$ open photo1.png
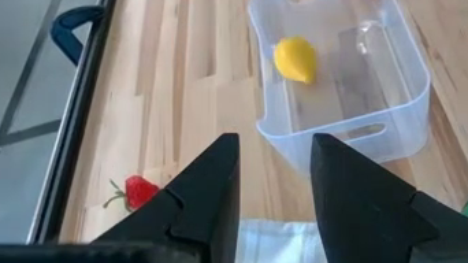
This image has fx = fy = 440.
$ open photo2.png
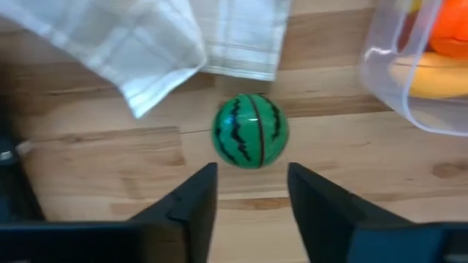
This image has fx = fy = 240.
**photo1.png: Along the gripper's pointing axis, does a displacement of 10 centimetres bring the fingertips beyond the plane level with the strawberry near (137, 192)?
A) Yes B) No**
B) No

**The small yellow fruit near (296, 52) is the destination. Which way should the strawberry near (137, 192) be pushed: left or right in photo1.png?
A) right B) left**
A) right

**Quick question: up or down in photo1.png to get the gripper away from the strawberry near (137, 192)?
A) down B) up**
B) up

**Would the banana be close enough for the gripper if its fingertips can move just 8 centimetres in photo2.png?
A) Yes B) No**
B) No

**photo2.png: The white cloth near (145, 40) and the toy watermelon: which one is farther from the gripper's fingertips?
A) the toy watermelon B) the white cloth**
B) the white cloth

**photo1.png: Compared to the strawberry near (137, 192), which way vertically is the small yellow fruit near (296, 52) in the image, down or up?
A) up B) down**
A) up

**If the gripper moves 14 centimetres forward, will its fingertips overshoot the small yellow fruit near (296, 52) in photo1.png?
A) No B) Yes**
A) No

